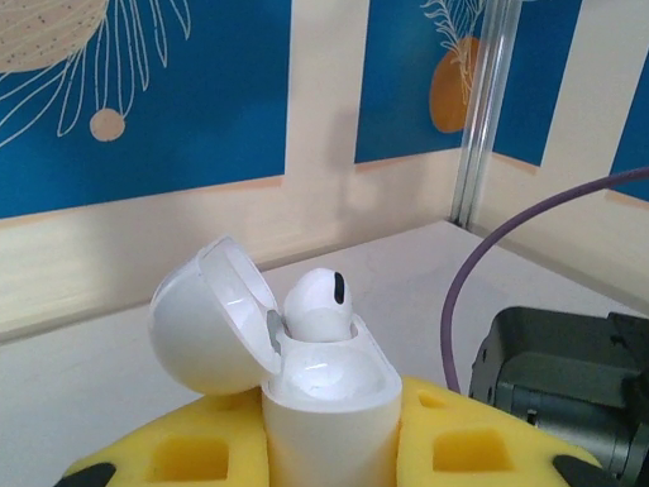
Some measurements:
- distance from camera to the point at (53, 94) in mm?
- around 487mm
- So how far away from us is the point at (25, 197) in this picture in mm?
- around 511mm
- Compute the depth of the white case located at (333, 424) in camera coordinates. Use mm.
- around 67mm
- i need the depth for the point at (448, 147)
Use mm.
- around 879mm
